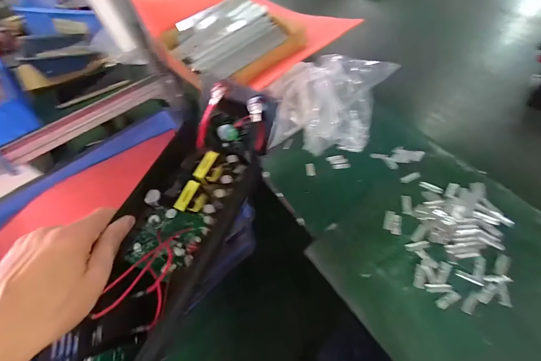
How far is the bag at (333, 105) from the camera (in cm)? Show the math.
Edges: (268, 148), (399, 65)
True span ~ 27.7 cm
Span in pixels = sqrt((399 - 268)**2 + (148 - 65)**2) = 155 px
Focal length ~ 280 px
Distance from the camera = focal length * true span / span in pixels = 280 * 27.7 / 155 = 50.0 cm
